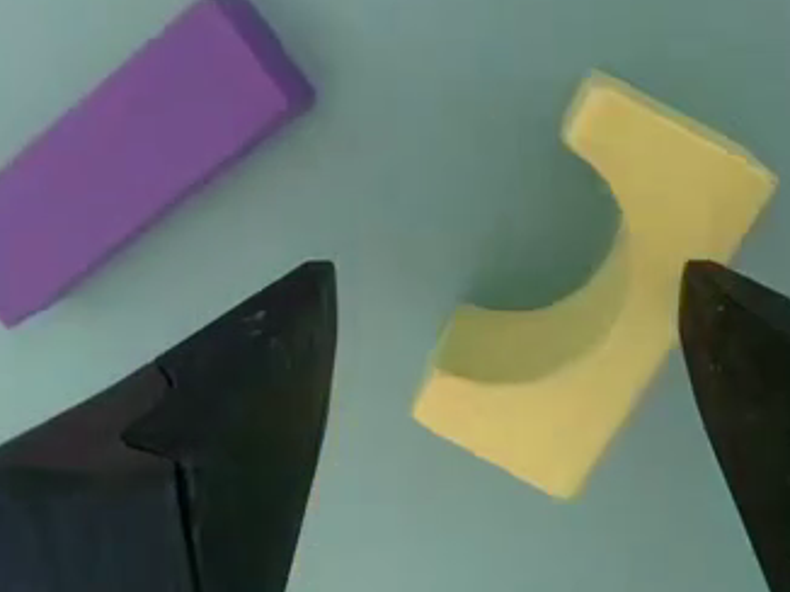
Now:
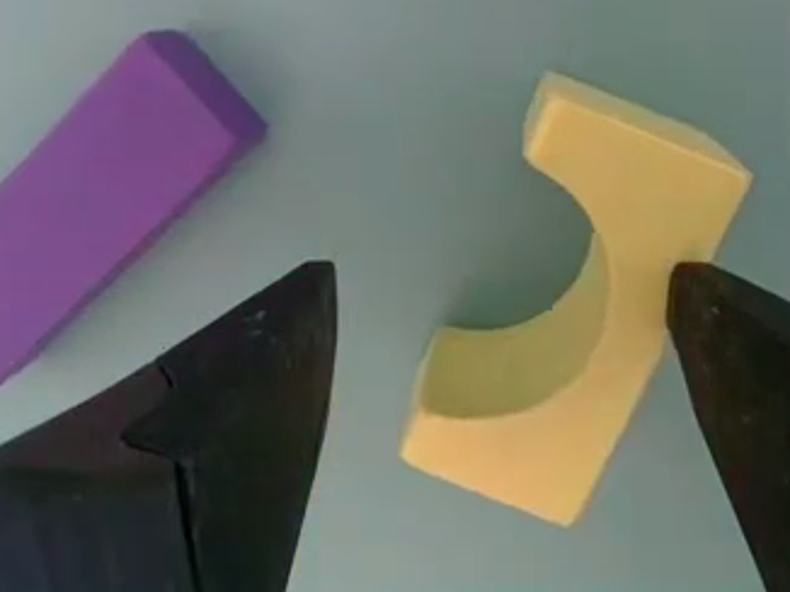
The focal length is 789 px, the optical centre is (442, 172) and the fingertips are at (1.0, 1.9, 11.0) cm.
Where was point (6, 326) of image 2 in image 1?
[40, 264]
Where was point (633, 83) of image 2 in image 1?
[666, 84]
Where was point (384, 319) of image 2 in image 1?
[406, 290]
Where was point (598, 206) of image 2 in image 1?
[628, 196]
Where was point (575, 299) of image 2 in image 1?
[595, 285]
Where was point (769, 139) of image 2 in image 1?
out of view
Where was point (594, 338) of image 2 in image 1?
[610, 319]
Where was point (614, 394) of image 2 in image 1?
[624, 372]
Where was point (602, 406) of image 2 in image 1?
[611, 383]
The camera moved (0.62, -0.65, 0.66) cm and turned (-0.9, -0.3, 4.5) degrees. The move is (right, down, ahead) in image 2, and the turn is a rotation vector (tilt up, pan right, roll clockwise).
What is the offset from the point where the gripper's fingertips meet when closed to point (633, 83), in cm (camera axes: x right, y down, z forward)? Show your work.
Same point in image 1: (666, 84)
Lens distortion: small
Without the rotation = (666, 84) rotated by (0.9, 0.3, -4.5) degrees = (663, 54)
Parallax in x = 663 − 633 = 30 px
Pixels from centre = 663 − 442 = 221 px
Depth = (focal length × move right − pixels from centre × move ahead) ÷ parallax = (789 × 0.62 − 221 × 0.66) ÷ 30 = (489.18 − 145.86) ÷ 30 = 343.32 ÷ 30 = 11.4 cm
Right of the camera = (x − centre x) × depth ÷ focal length = (633 − 442) × 11.4 ÷ 789 = 2.8 cm
Down from the camera = (y − centre y) × depth ÷ focal length = (83 − 172) × 11.4 ÷ 789 = -1.3 cm
From the fingertips = (right, down, depth) − fingertips = (2.8, -1.3, 11.4) − (1.0, 1.9, 11.0) = (1.8, -3.2, 0.4) cm
Between the fingers? no
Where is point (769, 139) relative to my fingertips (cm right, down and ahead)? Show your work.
Same point in image 1: out of view, so can't triangulate
Estimated depth ≈ 11.6 cm
Right of the camera = (x − centre x) × depth ÷ focal length = (769 − 442) × 11.6 ÷ 789 = 4.8 cm
Down from the camera = (y − centre y) × depth ÷ focal length = (139 − 172) × 11.6 ÷ 789 = -0.5 cm
From the fingertips = (right, down, depth) − fingertips = (4.8, -0.5, 11.6) − (1.0, 1.9, 11.0) = (3.8, -2.4, 0.6) cm
Between the fingers? no
